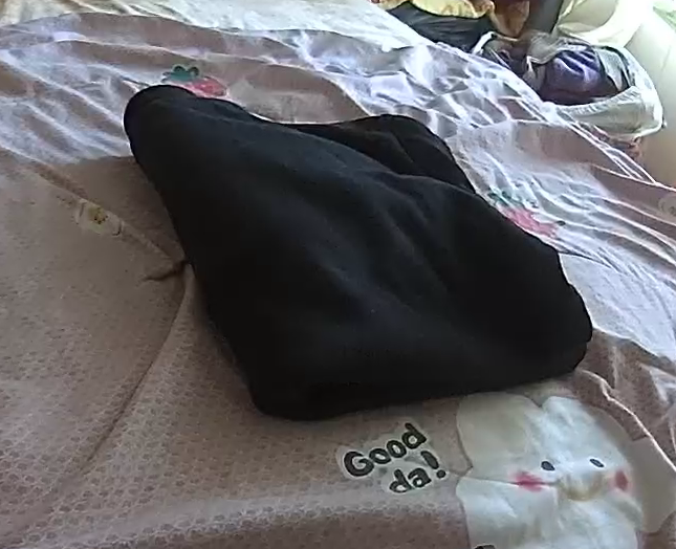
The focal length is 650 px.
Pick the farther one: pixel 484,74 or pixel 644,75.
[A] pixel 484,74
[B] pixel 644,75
[B]
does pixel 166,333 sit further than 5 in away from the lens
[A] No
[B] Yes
[B]
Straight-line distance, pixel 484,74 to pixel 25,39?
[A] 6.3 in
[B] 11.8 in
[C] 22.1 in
[C]
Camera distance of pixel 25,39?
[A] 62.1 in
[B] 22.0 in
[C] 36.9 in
[B]
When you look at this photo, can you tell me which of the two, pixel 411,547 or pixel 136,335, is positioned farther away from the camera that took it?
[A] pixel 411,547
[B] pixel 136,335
[B]
